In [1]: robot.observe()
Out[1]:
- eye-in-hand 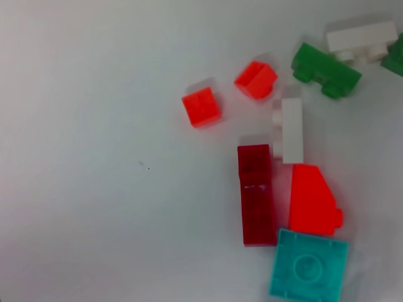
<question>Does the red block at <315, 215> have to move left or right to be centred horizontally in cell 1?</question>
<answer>Left.</answer>
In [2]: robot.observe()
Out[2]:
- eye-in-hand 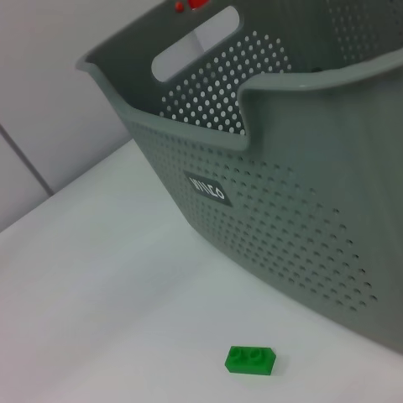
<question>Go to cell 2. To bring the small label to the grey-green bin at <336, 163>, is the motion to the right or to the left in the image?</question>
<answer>Right.</answer>
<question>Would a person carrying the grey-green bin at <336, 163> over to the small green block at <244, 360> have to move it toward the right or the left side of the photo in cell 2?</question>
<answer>Left.</answer>
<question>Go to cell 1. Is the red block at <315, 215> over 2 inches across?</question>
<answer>No.</answer>
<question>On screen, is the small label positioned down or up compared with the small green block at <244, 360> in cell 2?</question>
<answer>Up.</answer>
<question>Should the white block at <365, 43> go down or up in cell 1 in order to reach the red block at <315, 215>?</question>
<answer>Down.</answer>
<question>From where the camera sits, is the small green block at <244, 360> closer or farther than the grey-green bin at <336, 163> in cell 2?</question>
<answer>Farther.</answer>
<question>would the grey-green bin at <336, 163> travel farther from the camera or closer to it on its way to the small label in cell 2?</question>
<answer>Farther.</answer>
